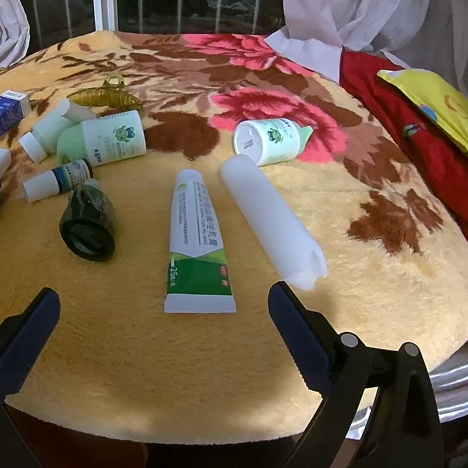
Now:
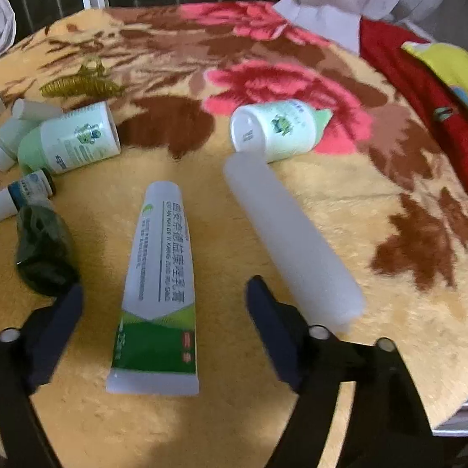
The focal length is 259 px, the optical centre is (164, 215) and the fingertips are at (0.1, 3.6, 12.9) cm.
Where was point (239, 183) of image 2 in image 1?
[239, 181]
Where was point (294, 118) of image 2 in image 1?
[283, 131]
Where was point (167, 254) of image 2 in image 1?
[201, 215]
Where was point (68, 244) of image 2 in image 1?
[112, 218]
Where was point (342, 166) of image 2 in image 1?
[321, 171]
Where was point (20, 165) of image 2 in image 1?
[58, 156]
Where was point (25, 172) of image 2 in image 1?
[62, 162]
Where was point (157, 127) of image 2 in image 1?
[173, 136]
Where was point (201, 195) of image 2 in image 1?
[214, 185]
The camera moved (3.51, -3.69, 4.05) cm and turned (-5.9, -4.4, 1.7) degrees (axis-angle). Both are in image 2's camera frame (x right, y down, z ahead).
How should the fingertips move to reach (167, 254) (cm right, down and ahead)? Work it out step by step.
Same point in image 1: (201, 215)
Lens distortion: small
Without the rotation = (201, 215) rotated by (5.9, 4.4, -1.7) degrees = (221, 187)
Parallax in y = 187 − 254 = -67 px
Pixels from centre = 187 − 215 = -28 px
Depth = (focal length × move down − pixels from centre × move ahead) ÷ parallax = (259 × (-3.69) − (-28) × 4.05) ÷ (-67) = (-955.71 − (-113.4)) ÷ (-67) = -842.31 ÷ (-67) = 12.6 cm
Right of the camera = (x − centre x) × depth ÷ focal length = (167 − 164) × 12.6 ÷ 259 = 0.1 cm
Down from the camera = (y − centre y) × depth ÷ focal length = (254 − 215) × 12.6 ÷ 259 = 1.9 cm
From the fingertips = (right, down, depth) − fingertips = (0.1, 1.9, 12.6) − (0.1, 3.6, 12.9) = (0.0, -1.7, -0.3) cm
If I closed now, would that point be between the fingertips? maybe
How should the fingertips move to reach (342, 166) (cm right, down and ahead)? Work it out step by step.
Same point in image 1: (321, 171)
Lens distortion: large, but it mostly cancels out here
Without the rotation = (321, 171) rotated by (5.9, 4.4, -1.7) degrees = (352, 134)
Parallax in y = 134 − 166 = -32 px
Pixels from centre = 134 − 215 = -81 px
Depth = (focal length × move down − pixels from centre × move ahead) ÷ parallax = (259 × (-3.69) − (-81) × 4.05) ÷ (-32) = (-955.71 − (-328.05)) ÷ (-32) = -627.66 ÷ (-32) = 19.6 cm
Right of the camera ≈ 16.6 cm
Down from the camera ≈ -4.6 cm
From the fingertips = (right, down, depth) − fingertips = (16.6, -4.6, 19.6) − (0.1, 3.6, 12.9) = (16.5, -8.2, 6.7) cm
If I closed now, would that point be between the fingertips? no
